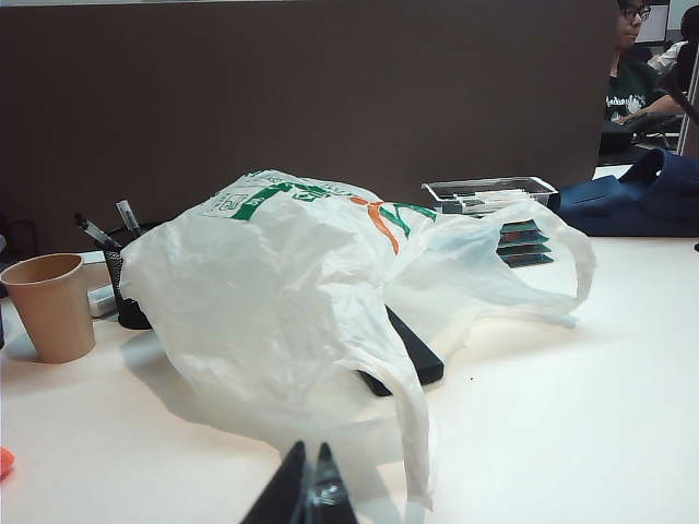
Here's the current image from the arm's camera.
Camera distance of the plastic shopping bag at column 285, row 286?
About 14.5 in.
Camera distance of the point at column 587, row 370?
About 17.9 in.
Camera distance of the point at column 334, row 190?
About 18.0 in.
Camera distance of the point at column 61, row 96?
About 24.7 in.
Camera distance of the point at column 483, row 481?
About 13.5 in.
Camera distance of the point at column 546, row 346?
About 19.4 in.
